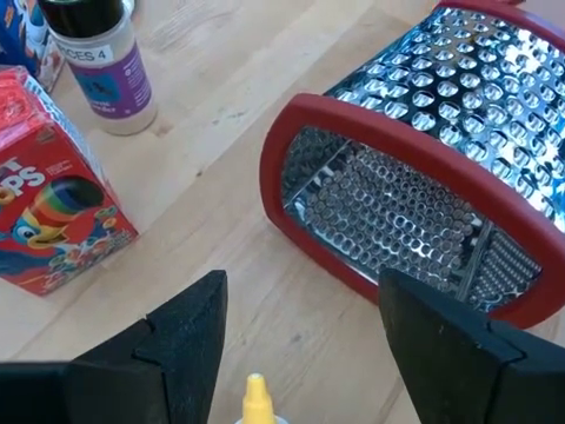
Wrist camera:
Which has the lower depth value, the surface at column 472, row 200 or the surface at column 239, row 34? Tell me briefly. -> The surface at column 472, row 200, I think.
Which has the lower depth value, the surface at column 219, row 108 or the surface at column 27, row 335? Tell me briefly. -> The surface at column 27, row 335, I think.
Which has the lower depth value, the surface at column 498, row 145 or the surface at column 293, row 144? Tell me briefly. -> The surface at column 498, row 145, I think.
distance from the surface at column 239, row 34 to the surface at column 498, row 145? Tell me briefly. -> Approximately 261 millimetres.
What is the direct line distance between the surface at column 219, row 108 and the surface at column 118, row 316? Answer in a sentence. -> It's about 175 millimetres.
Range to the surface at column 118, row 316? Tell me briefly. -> Looks like 228 millimetres.
